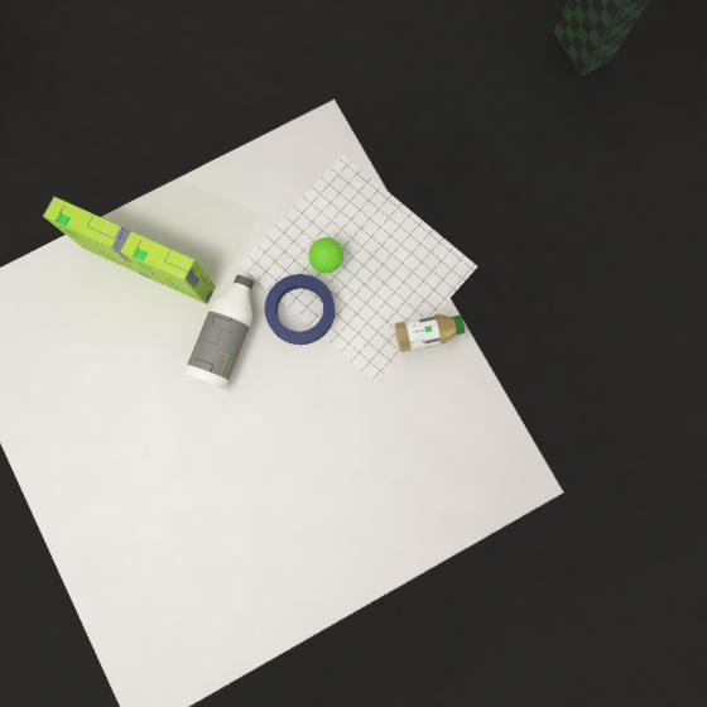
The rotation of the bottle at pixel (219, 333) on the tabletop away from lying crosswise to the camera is 70 degrees.
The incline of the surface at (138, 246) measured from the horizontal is 0 degrees.
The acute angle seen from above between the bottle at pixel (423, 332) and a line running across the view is 12 degrees.
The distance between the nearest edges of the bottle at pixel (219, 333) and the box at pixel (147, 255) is 1.8 cm.
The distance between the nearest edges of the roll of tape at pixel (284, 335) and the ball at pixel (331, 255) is 1.1 cm.
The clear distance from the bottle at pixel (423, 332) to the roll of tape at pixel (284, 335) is 9.7 cm.
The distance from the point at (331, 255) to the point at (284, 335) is 14.5 cm.
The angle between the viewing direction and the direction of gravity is 9 degrees.
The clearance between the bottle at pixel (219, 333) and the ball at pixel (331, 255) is 9.4 cm.
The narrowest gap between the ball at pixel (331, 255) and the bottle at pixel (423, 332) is 12.6 cm.
